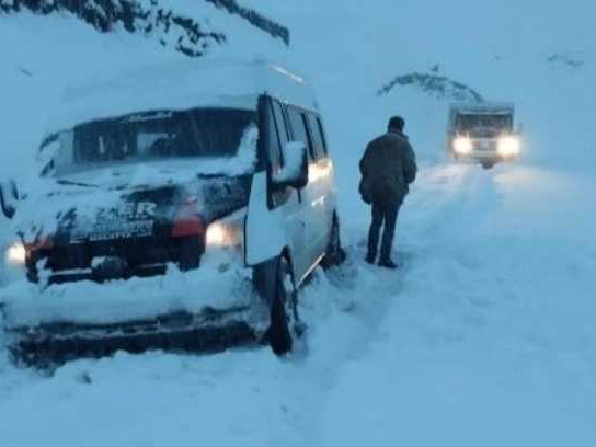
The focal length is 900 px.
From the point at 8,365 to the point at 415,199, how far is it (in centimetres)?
1288

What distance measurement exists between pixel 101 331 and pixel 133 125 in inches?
75.9

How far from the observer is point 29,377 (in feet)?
19.7

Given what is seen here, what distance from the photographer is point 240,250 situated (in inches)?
234

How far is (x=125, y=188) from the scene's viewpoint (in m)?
6.27

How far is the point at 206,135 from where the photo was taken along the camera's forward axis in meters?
6.95

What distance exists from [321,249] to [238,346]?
307 centimetres

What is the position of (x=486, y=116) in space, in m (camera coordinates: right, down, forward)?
(6.36, -3.60, 30.46)

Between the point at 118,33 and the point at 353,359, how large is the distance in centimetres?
1445

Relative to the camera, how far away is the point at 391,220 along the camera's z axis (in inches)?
415

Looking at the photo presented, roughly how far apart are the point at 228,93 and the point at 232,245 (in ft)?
5.69

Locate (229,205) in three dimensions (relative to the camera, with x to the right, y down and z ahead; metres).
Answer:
(-0.47, -0.12, 6.12)

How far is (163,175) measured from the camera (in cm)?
638

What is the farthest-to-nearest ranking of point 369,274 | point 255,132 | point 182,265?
1. point 369,274
2. point 255,132
3. point 182,265

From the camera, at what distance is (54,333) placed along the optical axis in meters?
5.87

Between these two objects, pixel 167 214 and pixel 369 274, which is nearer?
pixel 167 214

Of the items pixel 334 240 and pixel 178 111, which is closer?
pixel 178 111

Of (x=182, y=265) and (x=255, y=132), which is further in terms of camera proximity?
(x=255, y=132)

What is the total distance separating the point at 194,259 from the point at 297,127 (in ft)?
9.22

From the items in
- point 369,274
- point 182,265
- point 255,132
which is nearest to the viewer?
point 182,265

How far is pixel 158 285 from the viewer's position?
5766 millimetres

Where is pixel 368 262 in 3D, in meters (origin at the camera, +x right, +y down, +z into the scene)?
(0.83, 0.46, 10.61)

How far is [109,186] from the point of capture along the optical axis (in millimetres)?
6397
